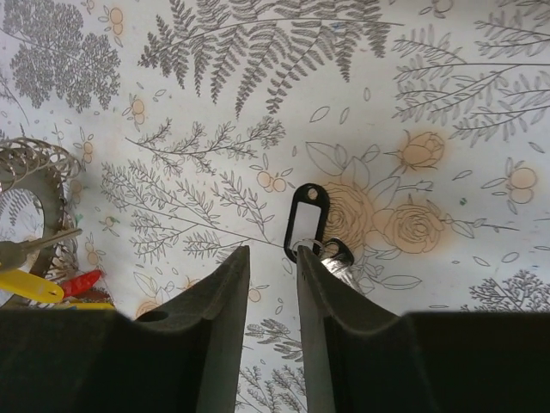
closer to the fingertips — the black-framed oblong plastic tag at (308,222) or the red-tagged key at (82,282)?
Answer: the black-framed oblong plastic tag
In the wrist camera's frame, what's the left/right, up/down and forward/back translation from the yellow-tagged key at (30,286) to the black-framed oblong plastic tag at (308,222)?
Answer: right by 15.2 centimeters, up by 3.4 centimeters, forward by 1.5 centimeters
